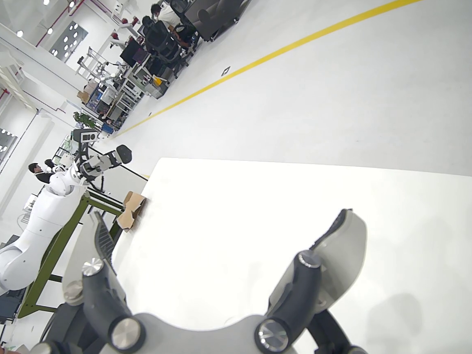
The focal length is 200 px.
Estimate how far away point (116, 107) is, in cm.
500.4
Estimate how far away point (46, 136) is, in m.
5.082
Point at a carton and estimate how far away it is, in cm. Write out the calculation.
Position in the image: (132, 211)
Endpoints: (121, 228), (138, 193)
Size in the image = √((138 − 121)² + (228 − 193)²) = 39 px
Actual size ≈ 15.5 cm
Distance = focal length × actual size ÷ size in the image = 200 × 15.5 ÷ 39 = 79.5 cm
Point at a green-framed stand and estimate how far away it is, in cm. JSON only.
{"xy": [60, 244], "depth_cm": 90.5}
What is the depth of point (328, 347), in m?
0.072
